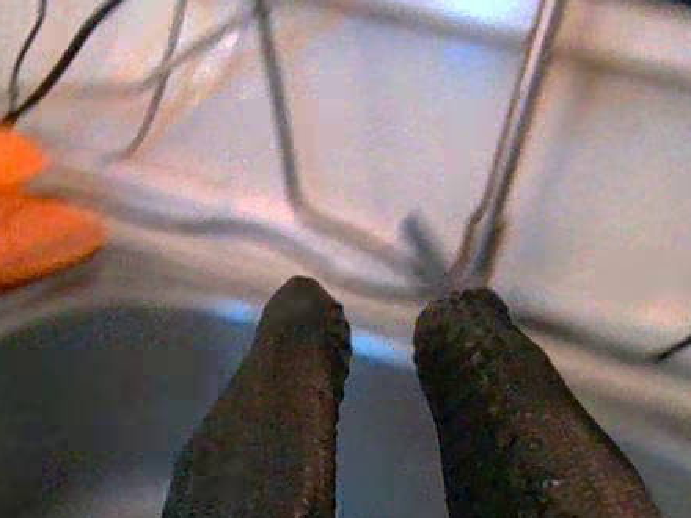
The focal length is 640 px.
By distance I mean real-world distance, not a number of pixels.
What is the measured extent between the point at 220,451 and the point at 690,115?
0.430 metres

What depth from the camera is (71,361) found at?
374mm

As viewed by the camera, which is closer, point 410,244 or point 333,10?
point 410,244

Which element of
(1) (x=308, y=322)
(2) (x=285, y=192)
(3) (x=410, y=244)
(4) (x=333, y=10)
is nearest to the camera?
(1) (x=308, y=322)

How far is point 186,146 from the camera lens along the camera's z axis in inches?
19.68

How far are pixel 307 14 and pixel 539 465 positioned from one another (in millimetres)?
426

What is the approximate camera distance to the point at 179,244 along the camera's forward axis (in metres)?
0.478

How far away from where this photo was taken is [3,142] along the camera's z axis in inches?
17.26

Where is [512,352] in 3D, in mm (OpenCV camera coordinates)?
(21, 12, 80)

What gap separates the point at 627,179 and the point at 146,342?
33.9cm

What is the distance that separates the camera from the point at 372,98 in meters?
0.452

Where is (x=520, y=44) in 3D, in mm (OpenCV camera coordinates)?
(116, -142, 418)

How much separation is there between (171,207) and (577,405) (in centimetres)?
46.7

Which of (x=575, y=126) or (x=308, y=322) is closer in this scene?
(x=308, y=322)

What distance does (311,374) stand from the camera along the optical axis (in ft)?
0.243

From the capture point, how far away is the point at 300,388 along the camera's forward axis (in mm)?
71

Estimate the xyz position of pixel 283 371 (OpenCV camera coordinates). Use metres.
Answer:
(-0.007, 0.013, 0.074)

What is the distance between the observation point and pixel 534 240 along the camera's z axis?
1.496ft

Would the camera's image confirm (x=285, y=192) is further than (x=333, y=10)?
Yes

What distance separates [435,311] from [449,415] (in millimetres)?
20

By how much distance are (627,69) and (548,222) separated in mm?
112

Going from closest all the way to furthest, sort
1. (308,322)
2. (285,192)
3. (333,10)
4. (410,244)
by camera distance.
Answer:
(308,322), (410,244), (333,10), (285,192)

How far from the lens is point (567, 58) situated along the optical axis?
41.1cm
